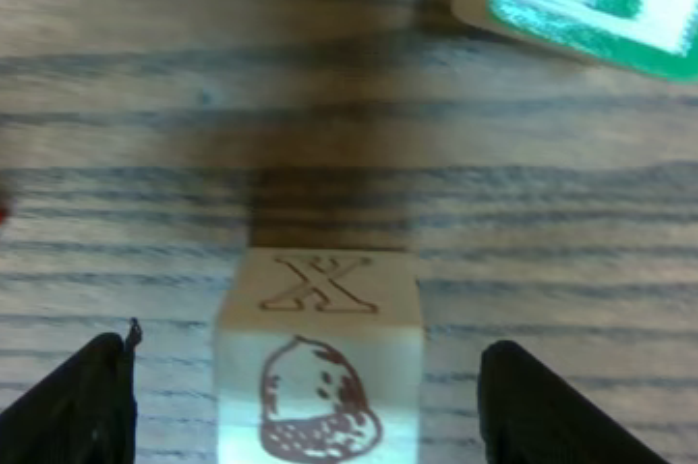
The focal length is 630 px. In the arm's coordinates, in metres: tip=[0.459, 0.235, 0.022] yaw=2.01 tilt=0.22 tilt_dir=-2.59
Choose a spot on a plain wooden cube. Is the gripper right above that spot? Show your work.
Plain wooden cube: at (319, 339)
Spot straight below the gripper: (319, 370)
Offset right in the picture ~ 0.000 m
Offset up in the picture ~ 0.010 m
Picture right, in the arm's axes = (cos(yaw), sin(yaw)) = (cos(2.01), sin(2.01)) = (-0.425, 0.905)
Picture up, in the arm's axes = (-sin(yaw), cos(yaw)) = (-0.905, -0.425)
Move = offset right * picture right + offset up * picture up = 0.000 * (-0.425, 0.905) + 0.010 * (-0.905, -0.425) = (-0.009, -0.004) m
Goal = tip + move = (0.459, 0.235) + (-0.009, -0.004) = (0.450, 0.231) m
Distance to move = sqrt((-0.009)**2 + (-0.004)**2) = 0.010 m
Lined up (within 0.02 m)? 0.010 < 0.02, so yes
